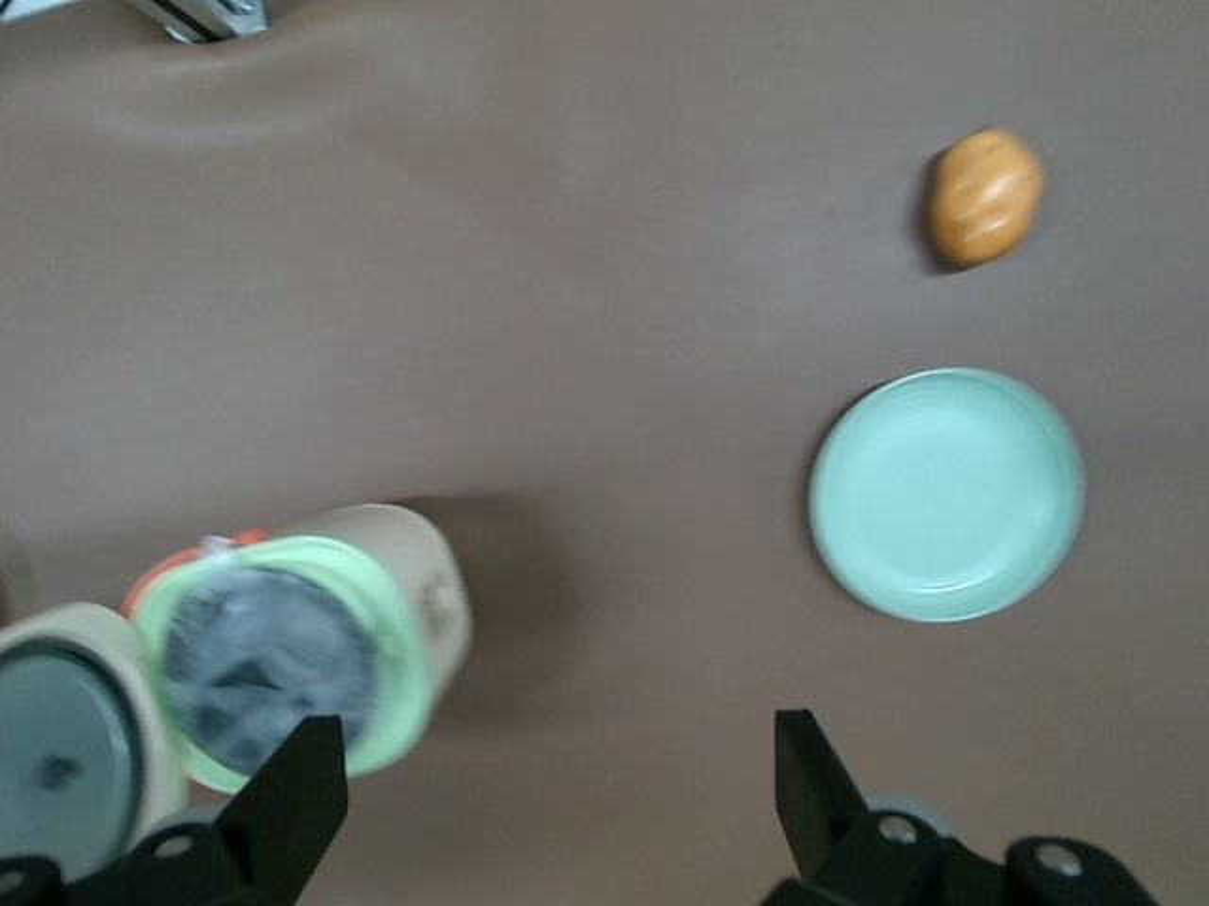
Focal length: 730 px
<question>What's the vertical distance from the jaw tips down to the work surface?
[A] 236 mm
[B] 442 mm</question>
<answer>B</answer>
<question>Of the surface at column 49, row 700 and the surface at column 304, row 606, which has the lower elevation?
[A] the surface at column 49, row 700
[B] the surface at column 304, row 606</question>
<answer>B</answer>
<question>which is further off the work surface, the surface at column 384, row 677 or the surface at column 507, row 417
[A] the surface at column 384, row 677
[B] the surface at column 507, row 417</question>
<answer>A</answer>
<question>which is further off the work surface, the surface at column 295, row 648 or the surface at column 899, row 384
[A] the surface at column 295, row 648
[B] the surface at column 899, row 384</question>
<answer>A</answer>
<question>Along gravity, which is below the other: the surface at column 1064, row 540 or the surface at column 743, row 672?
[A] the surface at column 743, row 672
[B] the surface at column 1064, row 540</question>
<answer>A</answer>
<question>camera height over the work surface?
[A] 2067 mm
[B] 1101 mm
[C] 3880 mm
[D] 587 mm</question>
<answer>D</answer>
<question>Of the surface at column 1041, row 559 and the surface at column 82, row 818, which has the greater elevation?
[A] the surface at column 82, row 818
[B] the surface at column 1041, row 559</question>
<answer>A</answer>
